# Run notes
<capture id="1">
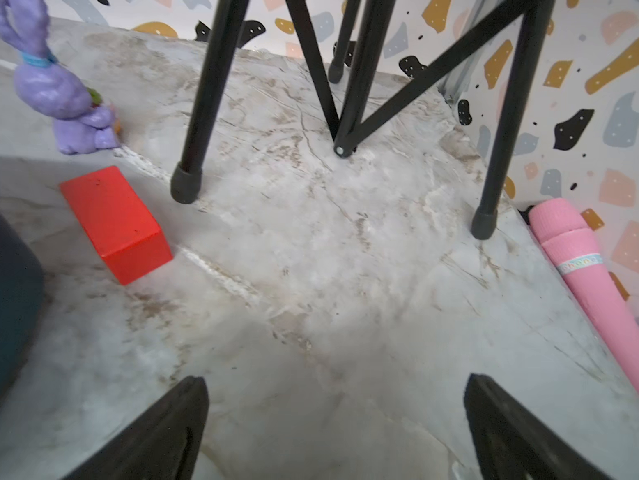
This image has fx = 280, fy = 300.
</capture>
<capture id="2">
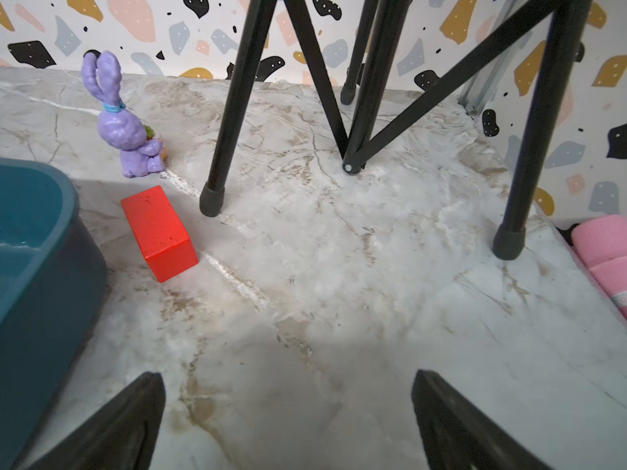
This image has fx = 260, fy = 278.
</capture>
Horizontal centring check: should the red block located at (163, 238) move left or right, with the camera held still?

right

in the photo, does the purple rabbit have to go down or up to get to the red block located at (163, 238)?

down

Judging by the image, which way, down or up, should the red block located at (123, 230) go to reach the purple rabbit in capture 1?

up

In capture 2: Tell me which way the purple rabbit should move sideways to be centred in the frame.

right

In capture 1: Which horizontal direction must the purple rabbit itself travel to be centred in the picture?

right

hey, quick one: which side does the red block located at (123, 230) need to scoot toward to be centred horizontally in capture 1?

right

